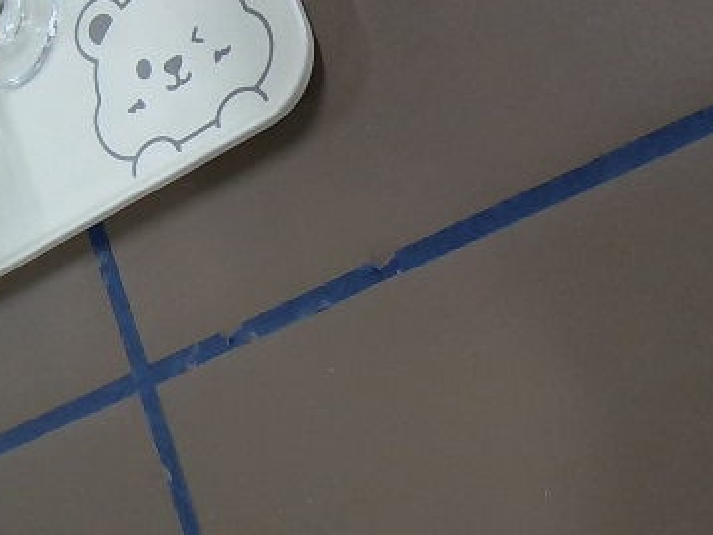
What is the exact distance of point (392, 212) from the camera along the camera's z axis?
37.9 centimetres

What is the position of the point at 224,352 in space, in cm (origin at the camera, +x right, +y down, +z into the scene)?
(-5.8, 3.8, 41.5)

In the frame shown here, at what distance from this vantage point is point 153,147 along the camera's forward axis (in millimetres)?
432

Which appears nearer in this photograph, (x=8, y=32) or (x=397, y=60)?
(x=397, y=60)

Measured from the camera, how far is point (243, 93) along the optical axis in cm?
40.9

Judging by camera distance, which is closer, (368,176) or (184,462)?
(368,176)

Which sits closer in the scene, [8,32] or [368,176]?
[368,176]

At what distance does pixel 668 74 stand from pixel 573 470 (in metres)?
0.154

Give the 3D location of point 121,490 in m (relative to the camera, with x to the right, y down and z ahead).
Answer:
(-0.108, 0.104, 0.440)

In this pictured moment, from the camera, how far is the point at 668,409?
1.074 feet

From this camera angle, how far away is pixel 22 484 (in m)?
0.467

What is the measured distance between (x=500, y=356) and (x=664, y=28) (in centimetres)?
14.0

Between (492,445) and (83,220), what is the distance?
0.217 meters

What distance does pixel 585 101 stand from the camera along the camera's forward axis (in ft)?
1.123

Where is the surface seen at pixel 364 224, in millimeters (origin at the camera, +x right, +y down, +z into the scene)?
(3, -18, 385)

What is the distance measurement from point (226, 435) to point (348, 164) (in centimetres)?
13.2

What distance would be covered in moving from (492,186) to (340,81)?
0.083 meters

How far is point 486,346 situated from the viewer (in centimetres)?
35.9

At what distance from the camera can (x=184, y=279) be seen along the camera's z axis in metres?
0.426

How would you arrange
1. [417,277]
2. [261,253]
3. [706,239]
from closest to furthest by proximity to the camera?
[706,239] → [417,277] → [261,253]

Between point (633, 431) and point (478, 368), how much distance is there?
0.064 m

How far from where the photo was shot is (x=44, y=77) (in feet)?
1.519

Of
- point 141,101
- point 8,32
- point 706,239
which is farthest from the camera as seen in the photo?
point 8,32
